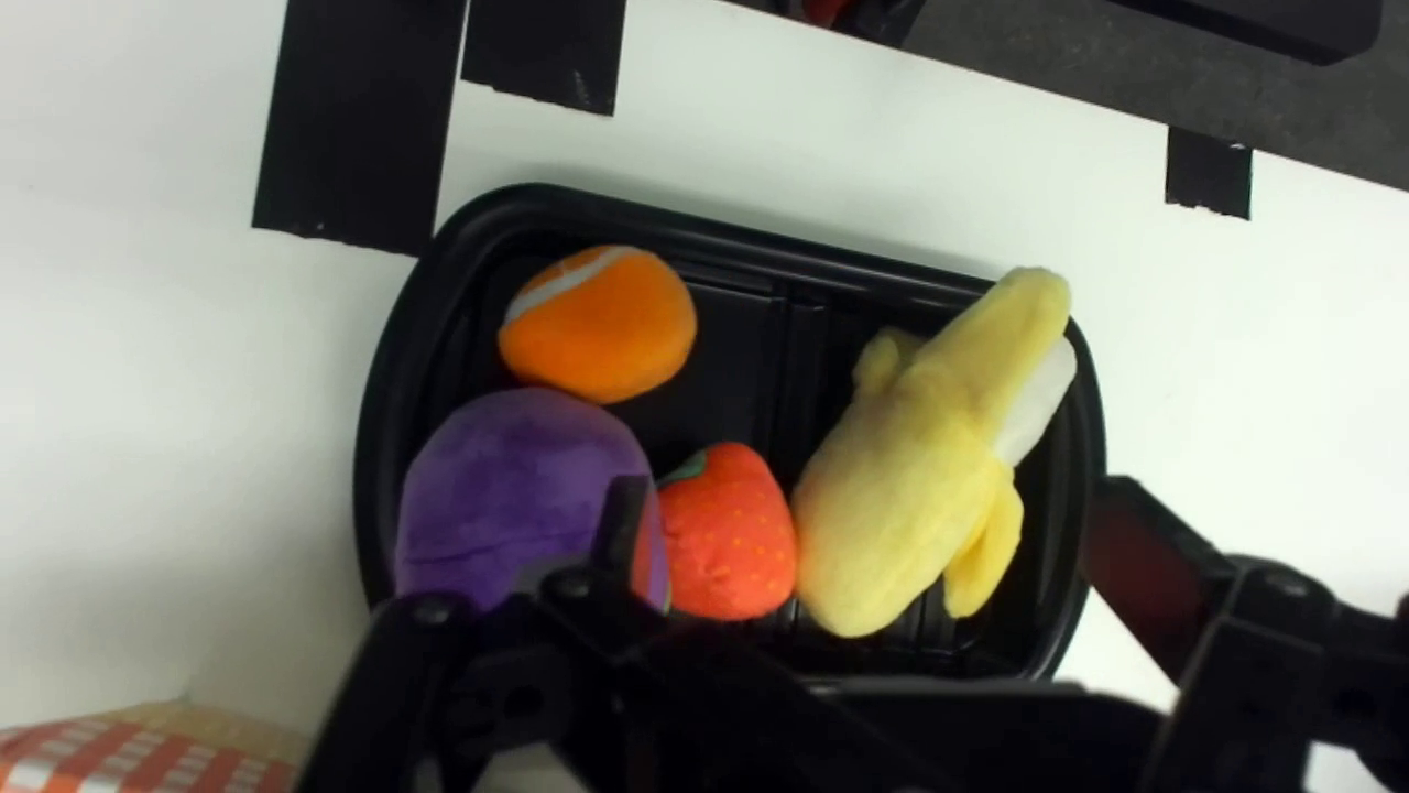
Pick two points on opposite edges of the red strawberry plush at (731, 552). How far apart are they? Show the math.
Physical span ~ 5.3 cm
Edge pixels: (717, 444), (740, 621)
Apparent span = sqrt((740 - 717)**2 + (621 - 444)**2) = 178 px
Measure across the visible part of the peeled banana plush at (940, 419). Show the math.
Physical span ~ 12.5 cm
Edge pixels: (834, 635), (1015, 269)
Apparent span = sqrt((1015 - 834)**2 + (635 - 269)**2) = 408 px
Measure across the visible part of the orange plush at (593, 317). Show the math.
Physical span ~ 5.1 cm
Edge pixels: (518, 293), (690, 350)
Apparent span = sqrt((690 - 518)**2 + (350 - 293)**2) = 181 px
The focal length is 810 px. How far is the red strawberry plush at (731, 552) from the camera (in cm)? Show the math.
Distance from the camera = focal length * physical span / apparent span = 810 * 5.3 / 178 = 24.1 cm
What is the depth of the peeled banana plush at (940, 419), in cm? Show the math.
Distance from the camera = focal length * physical span / apparent span = 810 * 12.5 / 408 = 24.8 cm
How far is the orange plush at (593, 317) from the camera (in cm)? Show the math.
Distance from the camera = focal length * physical span / apparent span = 810 * 5.1 / 181 = 22.8 cm
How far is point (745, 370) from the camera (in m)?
0.284
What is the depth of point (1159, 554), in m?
0.131
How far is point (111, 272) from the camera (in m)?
0.227
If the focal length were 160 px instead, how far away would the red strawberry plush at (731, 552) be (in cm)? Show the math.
Distance from the camera = focal length * physical span / apparent span = 160 * 5.3 / 178 = 4.8 cm
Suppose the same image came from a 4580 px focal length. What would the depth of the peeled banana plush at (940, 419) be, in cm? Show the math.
Distance from the camera = focal length * physical span / apparent span = 4580 * 12.5 / 408 = 140.3 cm
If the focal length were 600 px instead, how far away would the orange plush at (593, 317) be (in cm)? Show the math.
Distance from the camera = focal length * physical span / apparent span = 600 * 5.1 / 181 = 16.9 cm
